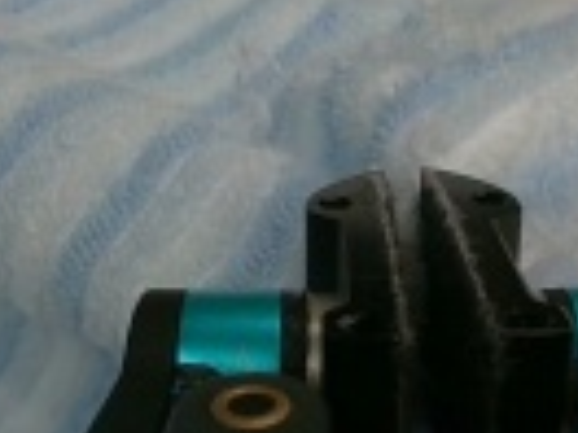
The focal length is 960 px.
The camera is separated from the spot at pixel <575, 50> by 14.3 centimetres.
The camera is separated from the spot at pixel <177, 356> by 8.0 centimetres.
The camera is separated from the spot at pixel <339, 85> by 14.7 centimetres.
The camera is separated from the spot at pixel <6, 207> by 14.0 centimetres.
The camera is separated from the spot at pixel <137, 247> by 12.7 centimetres.
The camera is separated from the spot at pixel <518, 343> by 7.7 centimetres.
The picture puts the spot at pixel <496, 317> at a depth of 7.9 centimetres.
The straight-line distance between the spot at pixel <518, 343> and the spot at pixel <6, 207> is 8.8 centimetres.
